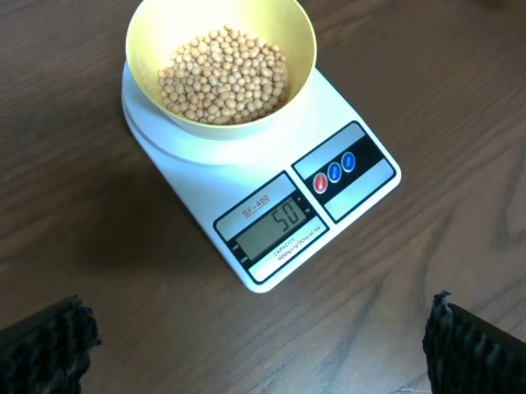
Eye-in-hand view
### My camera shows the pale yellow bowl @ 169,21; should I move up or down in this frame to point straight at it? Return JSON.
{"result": "up"}

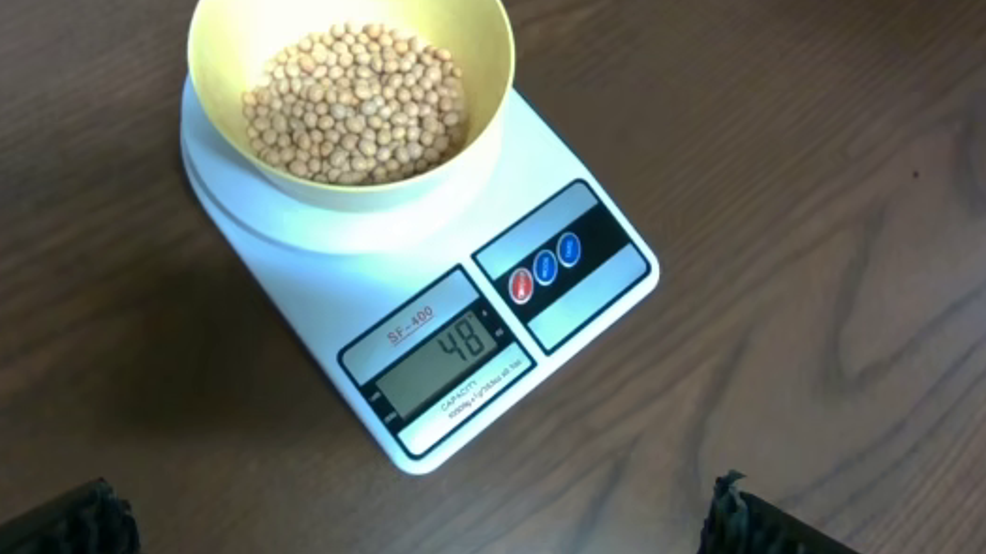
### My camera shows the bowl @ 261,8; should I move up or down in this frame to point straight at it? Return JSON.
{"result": "up"}

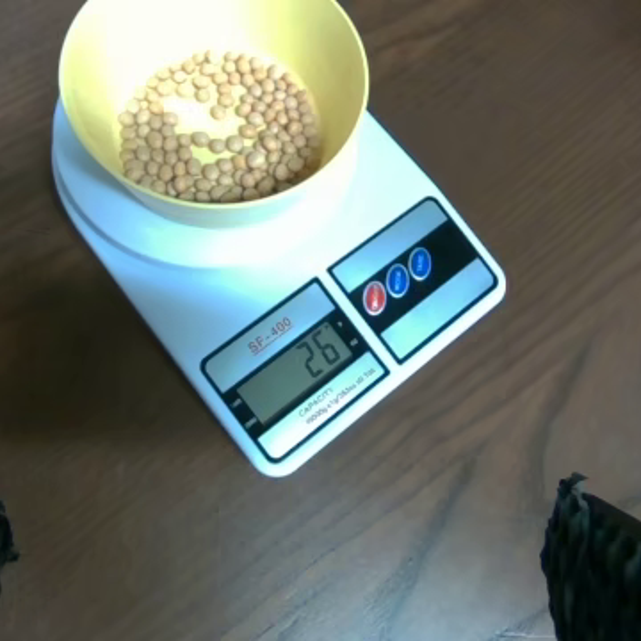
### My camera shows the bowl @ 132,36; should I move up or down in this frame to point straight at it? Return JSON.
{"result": "up"}

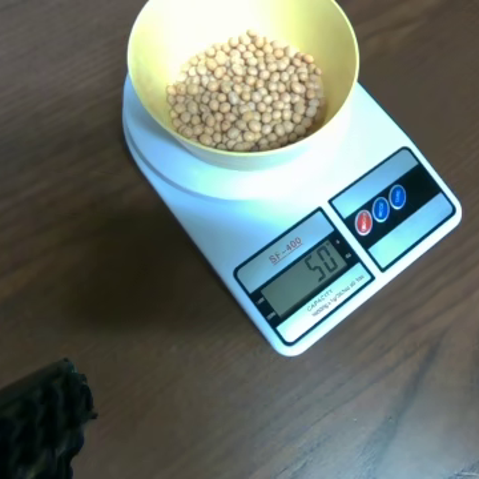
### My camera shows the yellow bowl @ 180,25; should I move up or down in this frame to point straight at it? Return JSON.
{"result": "up"}

